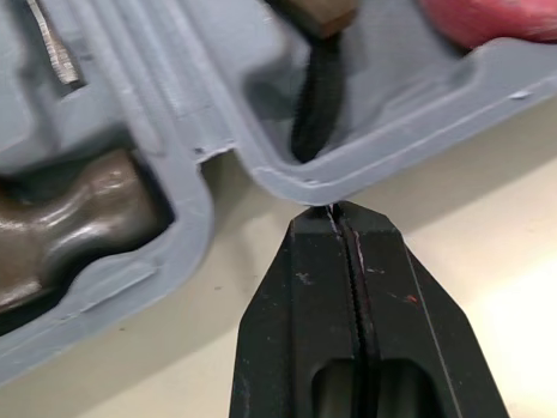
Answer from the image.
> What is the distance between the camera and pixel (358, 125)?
About 10.2 centimeters.
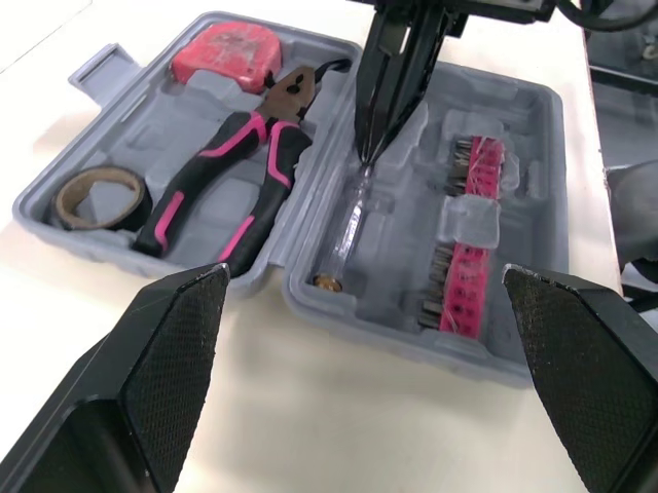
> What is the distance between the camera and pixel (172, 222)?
About 18.5 centimeters.
